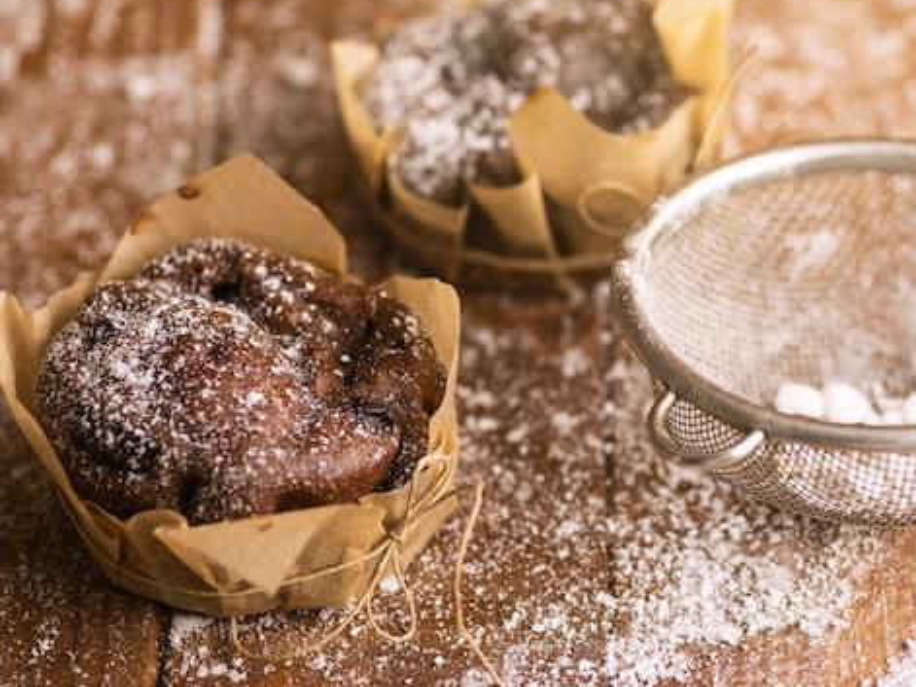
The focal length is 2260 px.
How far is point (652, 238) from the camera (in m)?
0.393
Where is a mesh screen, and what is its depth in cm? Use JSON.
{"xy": [876, 327], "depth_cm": 42.5}
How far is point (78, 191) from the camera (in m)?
0.457
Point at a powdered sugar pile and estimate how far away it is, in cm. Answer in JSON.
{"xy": [858, 405], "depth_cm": 40.5}
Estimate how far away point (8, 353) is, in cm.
37.5
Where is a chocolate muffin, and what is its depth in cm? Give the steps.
Position in the image: (238, 388)
Endpoints: (35, 392), (444, 380)
Apparent size = sqrt((444 - 35)^2 + (392 - 380)^2) = 409 px
Real size: about 6.6 cm
Depth = focal length * real size / apparent size = 2260 * 6.6 / 409 = 36.5 cm
